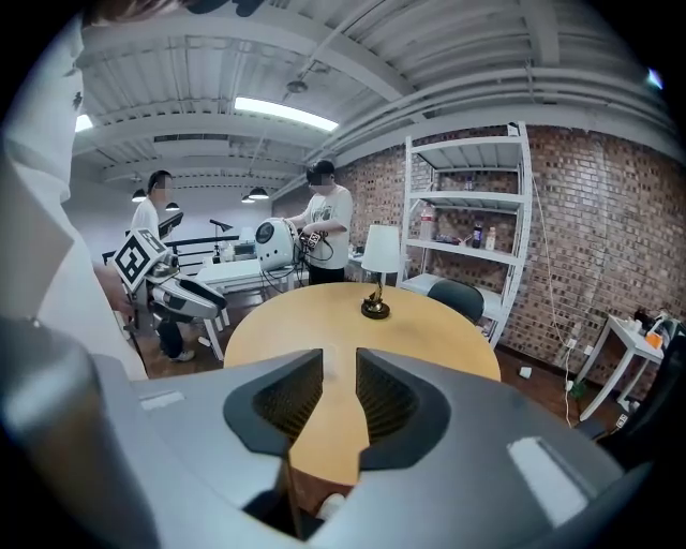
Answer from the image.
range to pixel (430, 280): 178.5 cm
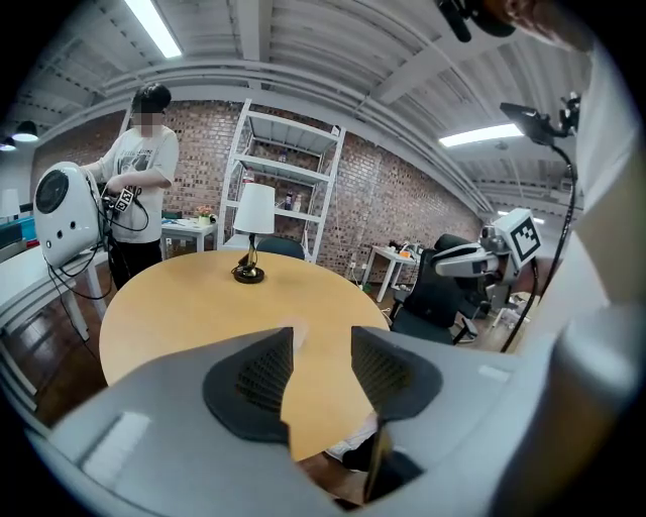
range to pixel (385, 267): 318.9 cm
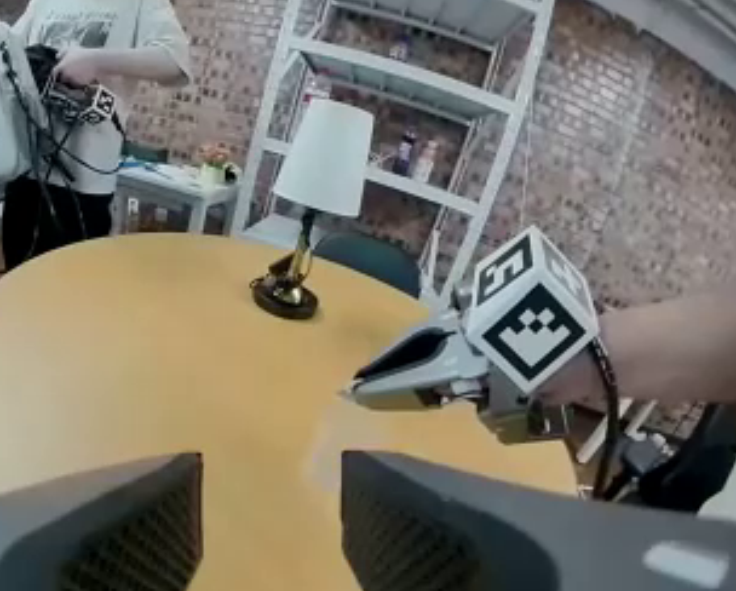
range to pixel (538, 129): 220.7 cm
